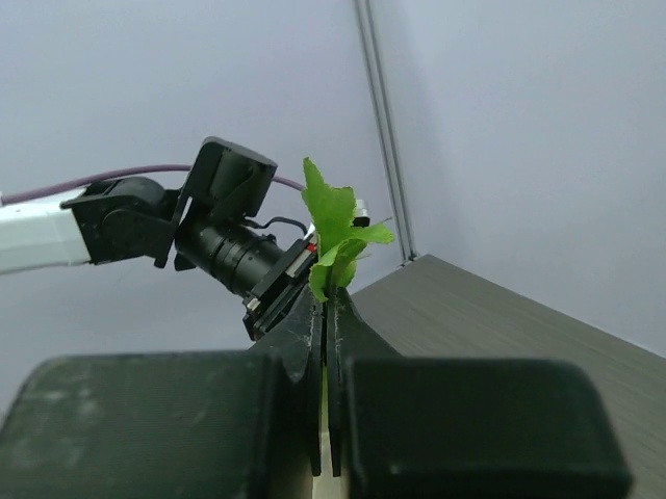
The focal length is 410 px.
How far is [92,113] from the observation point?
63.7 centimetres

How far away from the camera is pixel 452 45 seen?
25.93 inches

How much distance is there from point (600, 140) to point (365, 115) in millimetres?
470

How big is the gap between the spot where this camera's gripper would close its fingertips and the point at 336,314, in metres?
0.036

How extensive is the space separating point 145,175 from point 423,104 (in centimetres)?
52.4

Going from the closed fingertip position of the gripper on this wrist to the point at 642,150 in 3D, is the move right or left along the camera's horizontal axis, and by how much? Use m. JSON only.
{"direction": "right", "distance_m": 0.375}

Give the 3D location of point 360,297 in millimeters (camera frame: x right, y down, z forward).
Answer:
(56, 105, 880)

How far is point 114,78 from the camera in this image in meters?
0.638

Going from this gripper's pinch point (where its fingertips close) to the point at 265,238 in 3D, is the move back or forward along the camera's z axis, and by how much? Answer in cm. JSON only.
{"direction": "forward", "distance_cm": 22.8}

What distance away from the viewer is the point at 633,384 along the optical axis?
543mm

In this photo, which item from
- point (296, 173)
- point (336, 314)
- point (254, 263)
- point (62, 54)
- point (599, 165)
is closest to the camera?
point (336, 314)

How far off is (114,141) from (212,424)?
0.749m

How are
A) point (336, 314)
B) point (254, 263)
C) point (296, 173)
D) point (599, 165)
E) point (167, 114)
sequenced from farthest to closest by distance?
1. point (296, 173)
2. point (167, 114)
3. point (599, 165)
4. point (254, 263)
5. point (336, 314)

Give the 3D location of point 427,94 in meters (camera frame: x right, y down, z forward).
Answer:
(0.172, -0.288, 0.754)

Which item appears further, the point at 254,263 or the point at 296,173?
the point at 296,173

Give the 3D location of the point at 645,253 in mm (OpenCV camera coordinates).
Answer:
(413, 5, 535)

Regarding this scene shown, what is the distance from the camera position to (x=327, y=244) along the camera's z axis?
0.424ft

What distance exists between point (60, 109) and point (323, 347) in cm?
70.9

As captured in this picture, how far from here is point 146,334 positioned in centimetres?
79.1

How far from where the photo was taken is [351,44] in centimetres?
80.8

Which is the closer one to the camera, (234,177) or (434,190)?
(234,177)

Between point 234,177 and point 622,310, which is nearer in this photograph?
point 234,177

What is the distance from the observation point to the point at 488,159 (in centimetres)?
69.6

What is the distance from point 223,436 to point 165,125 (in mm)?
754

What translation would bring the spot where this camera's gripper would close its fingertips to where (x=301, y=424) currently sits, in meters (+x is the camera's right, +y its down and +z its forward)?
(-0.002, 0.005, -0.096)

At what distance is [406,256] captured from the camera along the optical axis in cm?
103.1

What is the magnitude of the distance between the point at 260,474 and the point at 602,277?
0.701 metres
